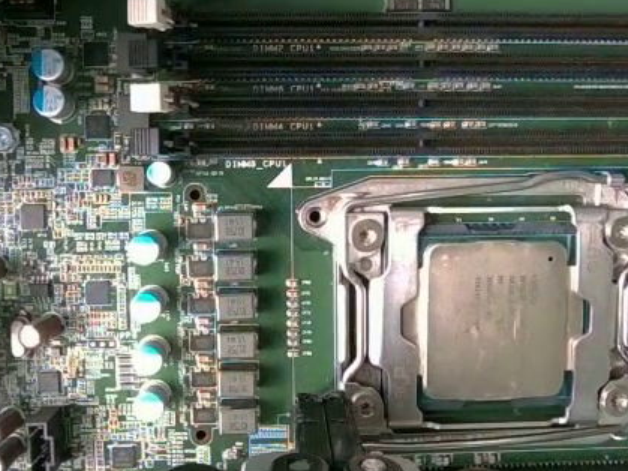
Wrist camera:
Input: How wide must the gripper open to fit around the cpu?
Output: 40 millimetres
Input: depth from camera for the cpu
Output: 158 millimetres
